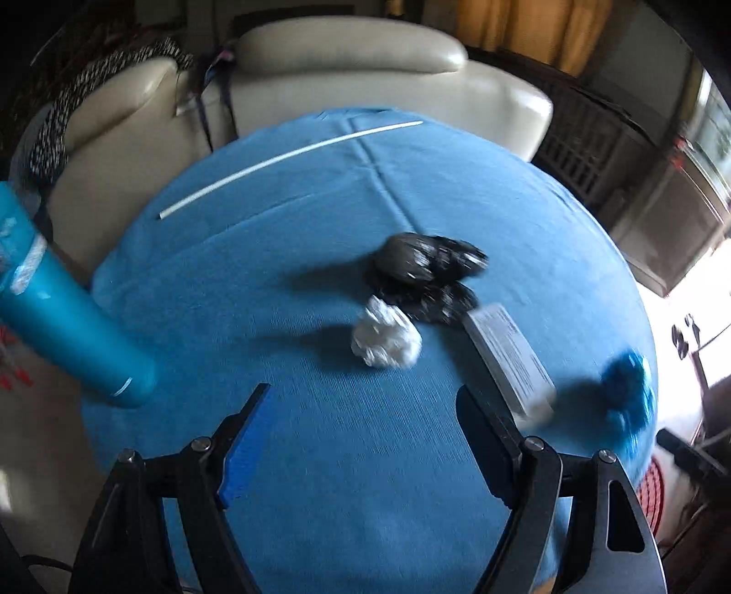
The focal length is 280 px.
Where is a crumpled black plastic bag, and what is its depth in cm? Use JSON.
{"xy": [430, 274], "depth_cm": 24.3}
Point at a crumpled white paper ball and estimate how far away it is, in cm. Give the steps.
Position in the image: (386, 341)
Edge pixels: (356, 322), (419, 356)
Apparent span = √((419 - 356)² + (356 - 322)²) = 72 px
Real span ≈ 5.7 cm
Depth = focal length · real span / apparent span = 280 · 5.7 / 72 = 22.2 cm
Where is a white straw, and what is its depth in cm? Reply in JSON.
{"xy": [278, 159], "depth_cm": 40.0}
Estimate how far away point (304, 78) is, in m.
0.436
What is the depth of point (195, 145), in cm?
48.3
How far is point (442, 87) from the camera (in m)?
0.499
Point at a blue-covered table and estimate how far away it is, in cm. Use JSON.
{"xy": [320, 457], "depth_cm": 19.0}
